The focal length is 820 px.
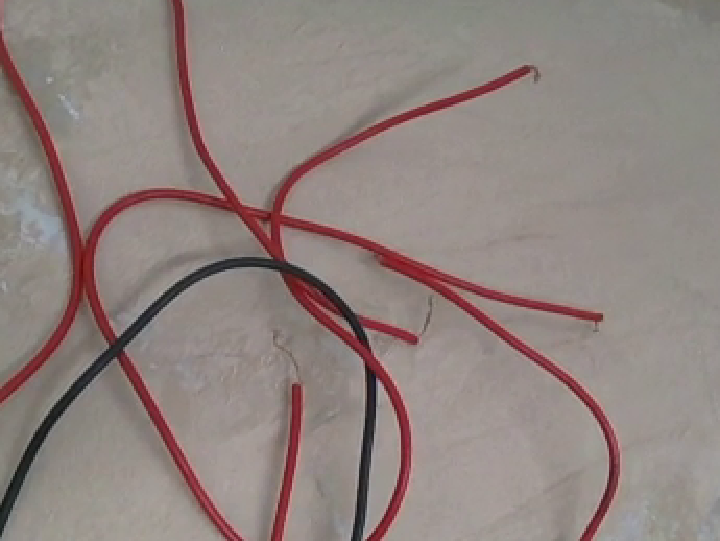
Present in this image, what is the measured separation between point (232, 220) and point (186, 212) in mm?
16

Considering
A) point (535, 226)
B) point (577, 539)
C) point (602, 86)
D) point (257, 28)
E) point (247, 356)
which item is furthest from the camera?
point (602, 86)

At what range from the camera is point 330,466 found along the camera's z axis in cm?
26.1

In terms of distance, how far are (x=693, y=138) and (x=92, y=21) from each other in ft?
0.903

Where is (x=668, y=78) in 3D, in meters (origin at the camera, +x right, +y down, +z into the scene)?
(0.146, -0.091, 0.406)

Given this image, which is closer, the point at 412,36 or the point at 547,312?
the point at 547,312

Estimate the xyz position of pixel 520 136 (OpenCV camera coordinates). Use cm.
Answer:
(6.6, -5.5, 35.0)

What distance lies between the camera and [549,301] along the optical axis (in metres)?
0.325

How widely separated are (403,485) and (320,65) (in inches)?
6.49

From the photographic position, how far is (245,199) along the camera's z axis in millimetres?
283

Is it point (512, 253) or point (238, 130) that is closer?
point (238, 130)

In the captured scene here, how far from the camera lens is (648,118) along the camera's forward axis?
390mm

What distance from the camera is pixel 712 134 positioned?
40.5 cm

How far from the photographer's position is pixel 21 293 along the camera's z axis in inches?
9.38

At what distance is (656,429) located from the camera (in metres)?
0.325

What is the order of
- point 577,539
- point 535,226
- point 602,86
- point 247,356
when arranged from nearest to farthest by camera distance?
point 247,356 → point 577,539 → point 535,226 → point 602,86

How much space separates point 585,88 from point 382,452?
0.200 meters

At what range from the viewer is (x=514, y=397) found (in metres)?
0.301

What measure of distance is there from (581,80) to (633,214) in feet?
0.215

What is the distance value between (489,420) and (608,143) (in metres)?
0.149

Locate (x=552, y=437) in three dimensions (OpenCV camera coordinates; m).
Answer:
(0.071, 0.062, 0.302)

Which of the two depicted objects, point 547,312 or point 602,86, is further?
point 602,86

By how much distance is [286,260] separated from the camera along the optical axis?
281 mm
